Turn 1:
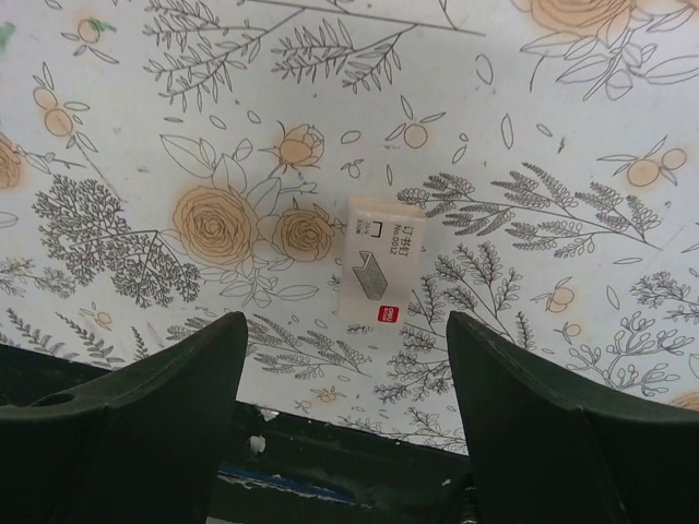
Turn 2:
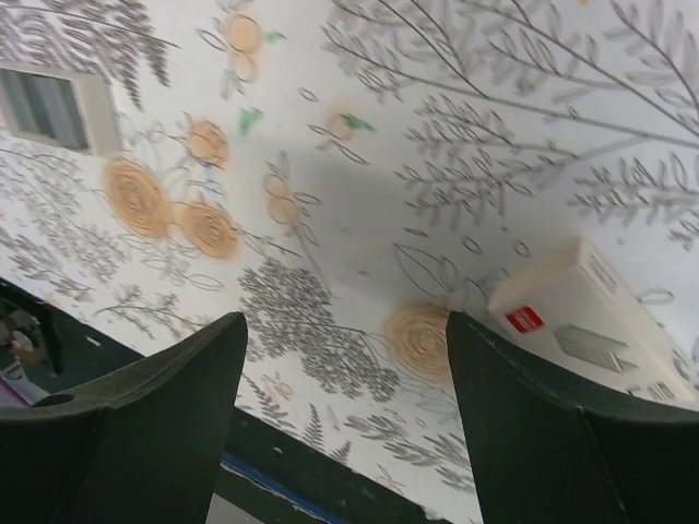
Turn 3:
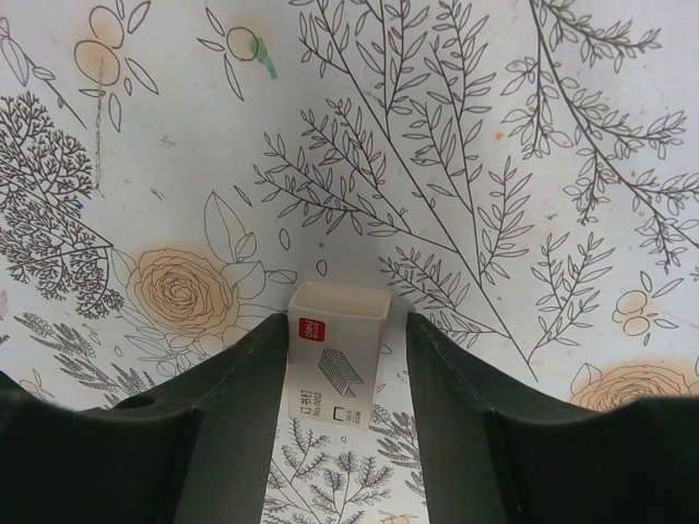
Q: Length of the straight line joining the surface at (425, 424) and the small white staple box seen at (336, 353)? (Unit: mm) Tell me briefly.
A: Roughly 41 mm.
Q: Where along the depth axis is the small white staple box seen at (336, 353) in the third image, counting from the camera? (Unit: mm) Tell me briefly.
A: Roughly 139 mm.
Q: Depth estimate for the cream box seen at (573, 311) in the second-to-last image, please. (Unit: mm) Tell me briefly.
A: Roughly 121 mm.
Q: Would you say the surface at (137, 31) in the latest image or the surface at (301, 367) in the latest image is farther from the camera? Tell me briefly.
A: The surface at (301, 367) in the latest image is deeper.
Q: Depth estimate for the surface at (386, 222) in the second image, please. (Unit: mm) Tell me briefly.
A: About 149 mm.
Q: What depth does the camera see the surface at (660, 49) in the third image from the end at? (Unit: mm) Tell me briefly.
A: About 146 mm from the camera.
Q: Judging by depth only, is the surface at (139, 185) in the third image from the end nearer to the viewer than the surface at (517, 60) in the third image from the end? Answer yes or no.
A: No
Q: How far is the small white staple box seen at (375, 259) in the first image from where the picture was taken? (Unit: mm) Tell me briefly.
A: Close to 179 mm.
